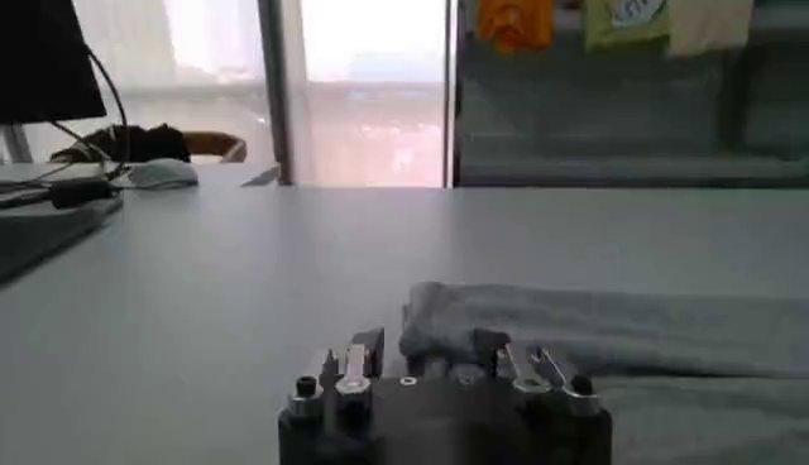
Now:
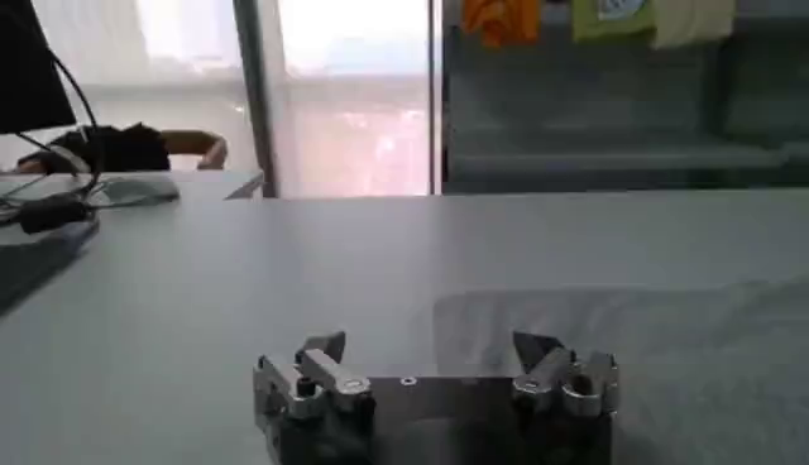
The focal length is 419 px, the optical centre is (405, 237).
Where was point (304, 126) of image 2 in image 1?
[321, 133]
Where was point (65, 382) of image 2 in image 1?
[83, 322]
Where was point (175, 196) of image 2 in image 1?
[194, 182]
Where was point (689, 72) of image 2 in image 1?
[705, 84]
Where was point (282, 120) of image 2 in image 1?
[301, 126]
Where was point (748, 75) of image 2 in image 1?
[767, 87]
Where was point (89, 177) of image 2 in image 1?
[115, 165]
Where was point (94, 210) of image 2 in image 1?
[118, 190]
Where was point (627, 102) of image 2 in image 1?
[642, 113]
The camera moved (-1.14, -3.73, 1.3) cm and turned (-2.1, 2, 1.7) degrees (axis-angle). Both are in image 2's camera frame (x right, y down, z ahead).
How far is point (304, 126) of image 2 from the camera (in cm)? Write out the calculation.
Same point in image 1: (321, 133)
Lens distortion: small
Corrected for the turn = (321, 133) rotated by (2.1, -2, -1.7) degrees = (301, 118)
Disparity in y = 118 - 126 = -8 px, too small to triangulate
Depth ~ 169.0 cm
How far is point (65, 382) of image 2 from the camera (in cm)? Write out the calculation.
Same point in image 1: (83, 322)
Lens distortion: small
Corrected for the turn = (83, 322) rotated by (2.1, -2, -1.7) degrees = (64, 318)
Disparity in y = 318 - 382 = -64 px
Pixels from centre = 318 - 237 = 81 px
Depth = (focal length * move down - pixels from centre * move ahead) / disparity = (419 * (-3.73) - 81 * 1.3) / (-64) = (-1562.87 - 105.3) / (-64) = -1668.17 / (-64) = 26.1 cm
